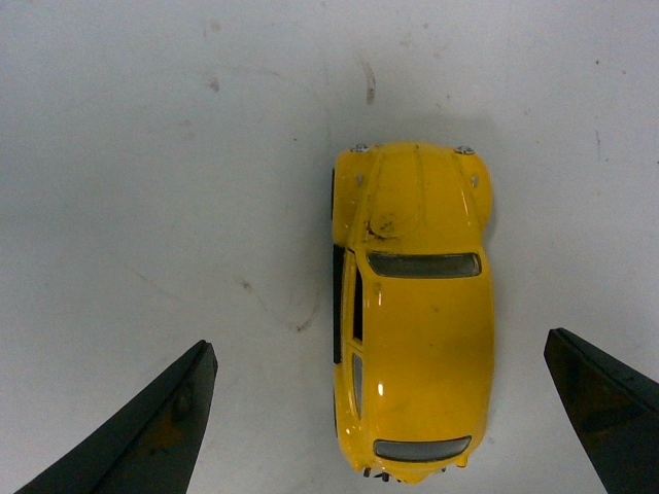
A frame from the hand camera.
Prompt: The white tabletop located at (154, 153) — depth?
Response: 128mm

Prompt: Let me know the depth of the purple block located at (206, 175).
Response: I'd need a view that shows the purple block, and this one doesn't.

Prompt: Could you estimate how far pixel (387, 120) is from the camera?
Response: 137mm

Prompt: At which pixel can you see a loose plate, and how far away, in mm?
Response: I can't tell, because I don't see any loose plate.

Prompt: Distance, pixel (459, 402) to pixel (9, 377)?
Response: 134mm

